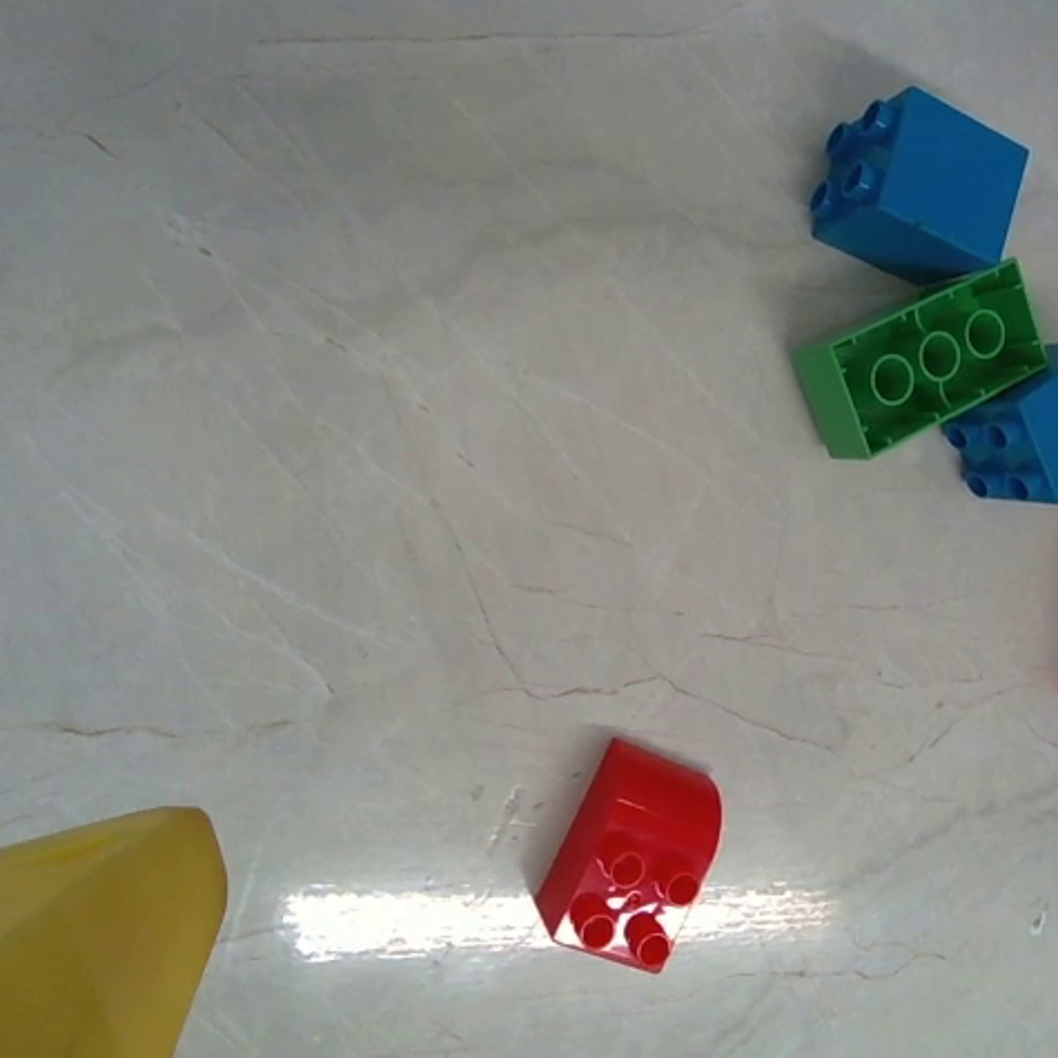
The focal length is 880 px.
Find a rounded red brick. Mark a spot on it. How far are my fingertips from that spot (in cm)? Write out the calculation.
Where the fingertips would meet: at (660, 857), depth ~ 9.3 cm
Rounded red brick: at (629, 851), depth ~ 20.9 cm
Forward = object depth - fingertip depth = 20.9 - 9.3 = 11.6 cm
Right of the fingertips ~ -0.7 cm
Down from the fingertips ~ 4.3 cm
Total distance = sqrt(forward**2 + right**2 + down**2) = sqrt(11.6**2 + (-0.7)**2 + 4.3**2) = 12.4 cm
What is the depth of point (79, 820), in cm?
18.8
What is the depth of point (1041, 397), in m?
0.230
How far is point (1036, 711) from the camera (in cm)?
27.8
